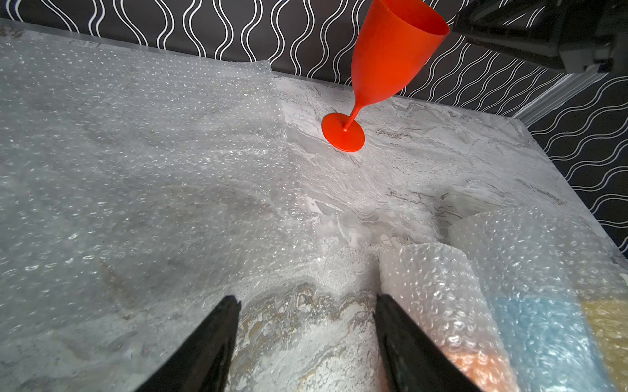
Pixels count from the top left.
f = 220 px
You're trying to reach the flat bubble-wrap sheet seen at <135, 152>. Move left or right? left
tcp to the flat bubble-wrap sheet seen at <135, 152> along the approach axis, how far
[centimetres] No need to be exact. 16 cm
